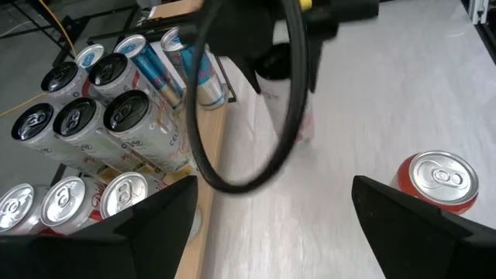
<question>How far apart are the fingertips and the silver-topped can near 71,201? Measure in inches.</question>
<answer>The silver-topped can near 71,201 is located 10.2in from the end effector's fingertips.</answer>
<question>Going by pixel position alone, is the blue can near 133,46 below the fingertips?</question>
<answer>No.</answer>
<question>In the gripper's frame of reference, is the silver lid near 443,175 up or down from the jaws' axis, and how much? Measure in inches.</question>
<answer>For the arm to point straight at the silver lid near 443,175, its up/down shift in the gripper's frame is 2.0in down.</answer>
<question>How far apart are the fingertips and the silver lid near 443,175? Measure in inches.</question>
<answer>The silver lid near 443,175 is located 8.2in from the end effector's fingertips.</answer>
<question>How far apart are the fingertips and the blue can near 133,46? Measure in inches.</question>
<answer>The blue can near 133,46 is located 13.4in from the end effector's fingertips.</answer>
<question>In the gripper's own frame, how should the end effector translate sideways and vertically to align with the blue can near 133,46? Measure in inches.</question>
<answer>Aligning the claw with the blue can near 133,46 in the gripper frame takes 7.0in left and 2.4in up.</answer>
